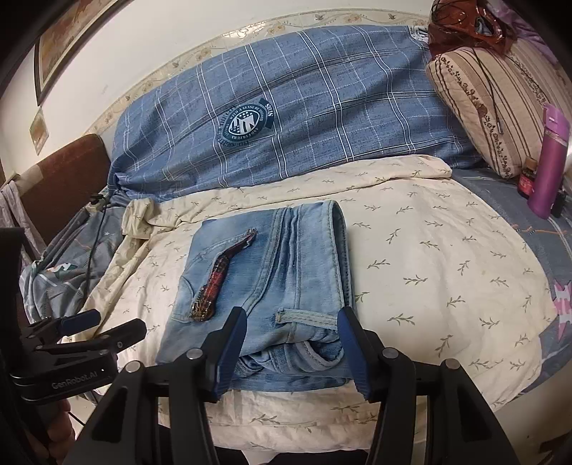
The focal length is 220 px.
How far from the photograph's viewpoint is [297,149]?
477 mm

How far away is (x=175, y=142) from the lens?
1.705ft

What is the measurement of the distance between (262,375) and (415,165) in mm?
430

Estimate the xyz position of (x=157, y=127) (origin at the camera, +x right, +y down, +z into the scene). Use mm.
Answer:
(-402, -376, 497)

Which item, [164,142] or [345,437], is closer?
[345,437]

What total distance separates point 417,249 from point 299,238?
0.465ft

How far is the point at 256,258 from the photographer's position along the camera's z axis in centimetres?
22.4

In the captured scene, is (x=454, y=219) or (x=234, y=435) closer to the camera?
(x=234, y=435)

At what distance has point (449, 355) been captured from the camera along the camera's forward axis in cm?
14.3

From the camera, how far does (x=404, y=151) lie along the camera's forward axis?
41.5cm

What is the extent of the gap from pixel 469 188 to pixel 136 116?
0.92 meters

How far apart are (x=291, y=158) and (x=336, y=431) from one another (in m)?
0.51

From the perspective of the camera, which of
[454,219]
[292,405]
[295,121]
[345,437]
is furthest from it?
[295,121]

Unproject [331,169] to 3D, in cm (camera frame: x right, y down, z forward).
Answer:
(9.3, -18.1, 45.6)

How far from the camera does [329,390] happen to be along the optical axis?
0.535 feet

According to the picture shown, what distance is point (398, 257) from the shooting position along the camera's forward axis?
23.4cm

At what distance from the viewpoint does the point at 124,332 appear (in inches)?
4.74
